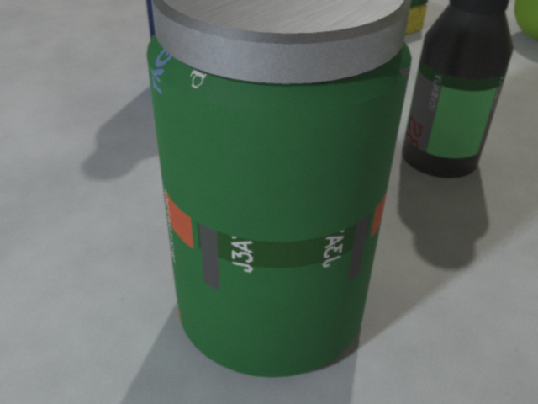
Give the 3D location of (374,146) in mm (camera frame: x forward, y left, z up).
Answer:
(173, -32, 17)

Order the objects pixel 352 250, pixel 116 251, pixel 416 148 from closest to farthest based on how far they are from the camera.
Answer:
pixel 352 250 → pixel 116 251 → pixel 416 148

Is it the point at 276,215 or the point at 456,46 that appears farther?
the point at 456,46

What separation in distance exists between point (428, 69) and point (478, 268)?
11.2cm

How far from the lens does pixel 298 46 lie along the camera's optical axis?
0.475ft

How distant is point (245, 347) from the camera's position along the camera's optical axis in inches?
8.63

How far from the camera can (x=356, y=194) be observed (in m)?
0.181

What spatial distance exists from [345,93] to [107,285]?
0.168m

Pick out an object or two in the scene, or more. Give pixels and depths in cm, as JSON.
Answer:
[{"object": "jar", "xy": [276, 168], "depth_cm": 16.4}]

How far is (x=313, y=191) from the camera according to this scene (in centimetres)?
17.1

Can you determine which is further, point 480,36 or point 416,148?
point 416,148

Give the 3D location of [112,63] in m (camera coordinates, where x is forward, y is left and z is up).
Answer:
(0.458, 0.126, 0.111)

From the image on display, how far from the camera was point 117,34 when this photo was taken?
50.2 cm

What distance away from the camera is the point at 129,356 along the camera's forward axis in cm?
24.3

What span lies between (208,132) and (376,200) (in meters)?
0.065

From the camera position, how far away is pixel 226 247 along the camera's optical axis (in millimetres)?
188

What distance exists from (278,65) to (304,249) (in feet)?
0.211

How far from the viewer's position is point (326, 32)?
0.146 meters
